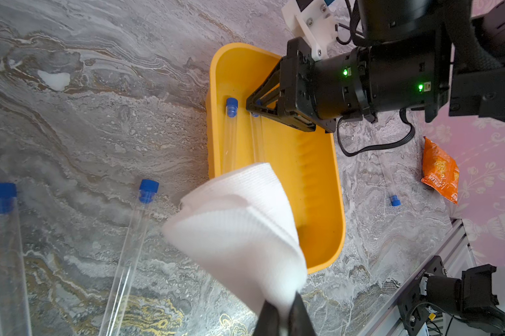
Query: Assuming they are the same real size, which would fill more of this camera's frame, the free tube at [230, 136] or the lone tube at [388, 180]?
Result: the free tube
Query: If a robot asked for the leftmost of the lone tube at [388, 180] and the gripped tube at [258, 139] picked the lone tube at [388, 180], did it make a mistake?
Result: yes
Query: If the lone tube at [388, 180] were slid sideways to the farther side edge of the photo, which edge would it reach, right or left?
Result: left
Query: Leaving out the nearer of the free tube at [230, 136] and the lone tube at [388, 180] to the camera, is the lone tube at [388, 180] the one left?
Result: yes
